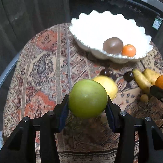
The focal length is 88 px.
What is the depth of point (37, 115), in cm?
16.7
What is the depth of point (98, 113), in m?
0.09
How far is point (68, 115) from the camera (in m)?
0.18
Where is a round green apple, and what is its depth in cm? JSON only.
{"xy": [87, 99], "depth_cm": 8.6}
